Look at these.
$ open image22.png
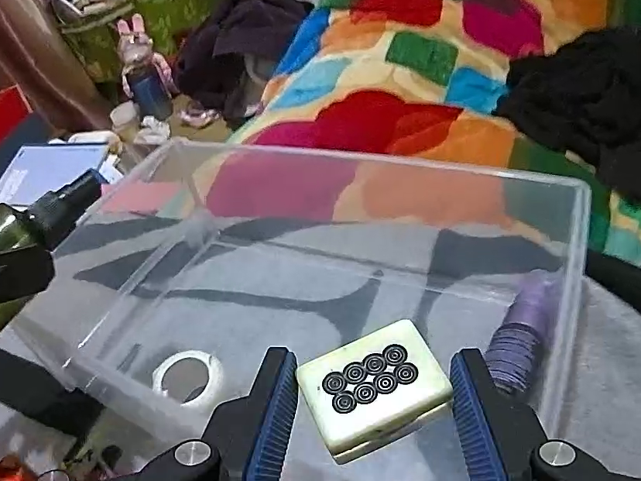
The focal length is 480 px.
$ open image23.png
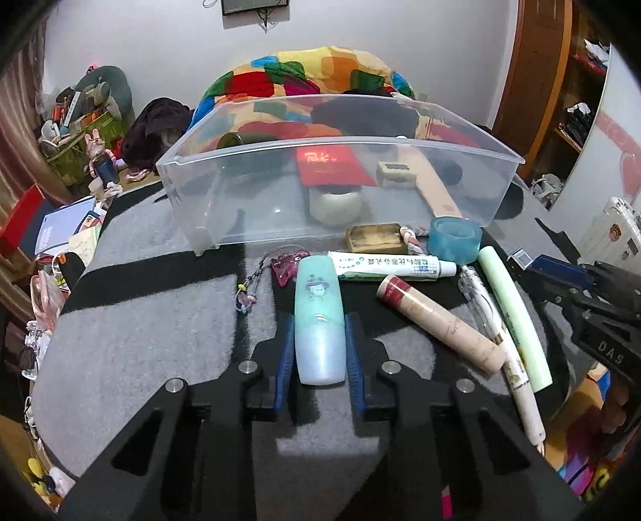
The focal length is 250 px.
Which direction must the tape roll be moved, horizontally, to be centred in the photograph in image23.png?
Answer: Left
